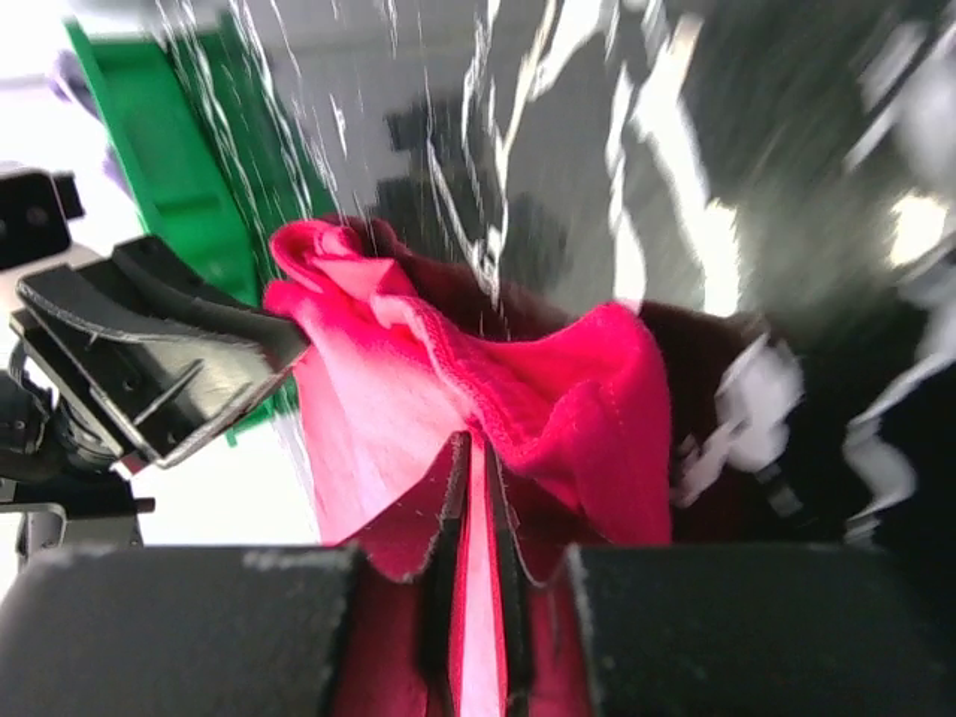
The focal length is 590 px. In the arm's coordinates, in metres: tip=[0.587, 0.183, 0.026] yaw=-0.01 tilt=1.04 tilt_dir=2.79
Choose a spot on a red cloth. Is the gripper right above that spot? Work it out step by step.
Red cloth: at (413, 362)
Where the gripper would land: (520, 423)
Gap right in the image ≈ -0.027 m
Gap up in the image ≈ 0.011 m
Image right, in the arm's axes = (cos(yaw), sin(yaw)) = (cos(-0.01), sin(-0.01)) = (1.000, -0.010)
Image up, in the arm's axes = (-sin(yaw), cos(yaw)) = (0.010, 1.000)
Move = gap right × image right + gap up × image up = -0.027 × (1.000, -0.010) + 0.011 × (0.010, 1.000) = (-0.027, 0.011) m
Target = tip + move = (0.587, 0.183) + (-0.027, 0.011) = (0.560, 0.194) m
Distance to move = √((-0.027)² + 0.011²) = 0.029 m
Lined up (within 0.02 m)? 0.029 ≥ 0.02, so no
